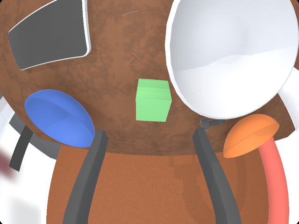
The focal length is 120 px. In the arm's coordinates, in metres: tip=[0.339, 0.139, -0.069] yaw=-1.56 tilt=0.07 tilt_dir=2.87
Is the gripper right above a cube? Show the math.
Cube: at (153, 100)
Where the gripper would land: (150, 112)
Gap right in the picture: about 0.003 m
Gap up in the picture: about 0.019 m
Picture right, in the arm's axes = (cos(yaw), sin(yaw)) = (cos(-1.56), sin(-1.56)) = (0.011, -1.000)
Picture up, in the arm's axes = (-sin(yaw), cos(yaw)) = (1.000, 0.011)
Move = gap right * picture right + gap up * picture up = 0.003 * (0.011, -1.000) + 0.019 * (1.000, 0.011) = (0.019, -0.003) m
New position = tip + move = (0.339, 0.139) + (0.019, -0.003) = (0.358, 0.136) m
Length of the move = sqrt(0.019^2 + (-0.003)^2) = 0.019 m
Lined up (within 0.02 m)? 0.019 < 0.02, so yes
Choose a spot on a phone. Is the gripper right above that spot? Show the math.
Phone: at (56, 38)
Where the gripper would land: (150, 112)
Gap right in the picture: about -0.105 m
Gap up in the picture: about 0.094 m
Picture right, in the arm's axes = (cos(yaw), sin(yaw)) = (cos(-1.56), sin(-1.56)) = (0.011, -1.000)
Picture up, in the arm's axes = (-sin(yaw), cos(yaw)) = (1.000, 0.011)
Move = gap right * picture right + gap up * picture up = -0.105 * (0.011, -1.000) + 0.094 * (1.000, 0.011) = (0.093, 0.106) m
New position = tip + move = (0.339, 0.139) + (0.093, 0.106) = (0.432, 0.245) m
Length of the move = sqrt(0.093^2 + 0.106^2) = 0.141 m
Lined up (within 0.02 m)? 0.141 >= 0.02, so no
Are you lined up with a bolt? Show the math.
Bolt: at (210, 122)
Where the gripper would land: (150, 112)
Gap right in the picture: about 0.107 m
Gap up in the picture: about -0.054 m
Picture right, in the arm's axes = (cos(yaw), sin(yaw)) = (cos(-1.56), sin(-1.56)) = (0.011, -1.000)
Picture up, in the arm's axes = (-sin(yaw), cos(yaw)) = (1.000, 0.011)
Move = gap right * picture right + gap up * picture up = 0.107 * (0.011, -1.000) + (-0.054) * (1.000, 0.011) = (-0.053, -0.108) m
New position = tip + move = (0.339, 0.139) + (-0.053, -0.108) = (0.286, 0.031) m
Length of the move = sqrt((-0.053)^2 + (-0.108)^2) = 0.120 m
Lined up (within 0.02 m)? 0.120 >= 0.02, so no
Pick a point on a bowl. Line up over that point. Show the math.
Bowl: at (230, 53)
Where the gripper would land: (150, 112)
Gap right in the picture: about 0.095 m
Gap up in the picture: about 0.069 m
Picture right, in the arm's axes = (cos(yaw), sin(yaw)) = (cos(-1.56), sin(-1.56)) = (0.011, -1.000)
Picture up, in the arm's axes = (-sin(yaw), cos(yaw)) = (1.000, 0.011)
Move = gap right * picture right + gap up * picture up = 0.095 * (0.011, -1.000) + 0.069 * (1.000, 0.011) = (0.070, -0.094) m
New position = tip + move = (0.339, 0.139) + (0.070, -0.094) = (0.409, 0.045) m
Length of the move = sqrt(0.070^2 + (-0.094)^2) = 0.117 m
Lined up before the move (within 0.02 m)? 0.117 >= 0.02, so no
